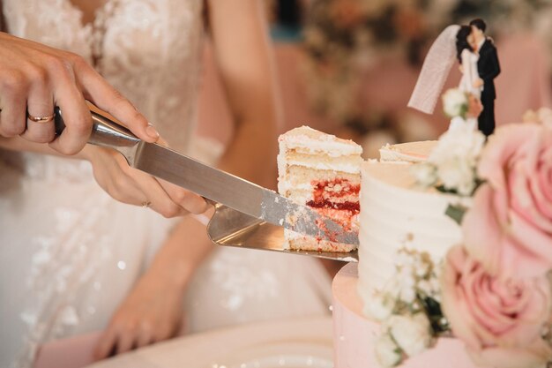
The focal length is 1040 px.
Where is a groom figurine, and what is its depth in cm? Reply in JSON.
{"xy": [486, 75], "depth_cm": 82.0}
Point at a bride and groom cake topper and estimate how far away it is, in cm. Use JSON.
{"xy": [470, 67], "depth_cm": 81.8}
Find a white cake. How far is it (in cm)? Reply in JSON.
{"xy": [399, 221], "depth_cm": 80.0}
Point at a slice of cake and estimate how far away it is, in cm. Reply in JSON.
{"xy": [320, 182], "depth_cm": 93.2}
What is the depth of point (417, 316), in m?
0.769
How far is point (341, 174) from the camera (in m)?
0.924
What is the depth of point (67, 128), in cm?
92.5
